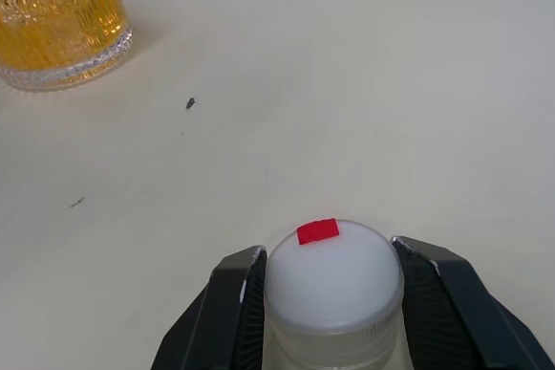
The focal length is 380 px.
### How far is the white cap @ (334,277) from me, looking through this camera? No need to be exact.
Roughly 0.09m.

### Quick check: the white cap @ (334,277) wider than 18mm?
Yep.

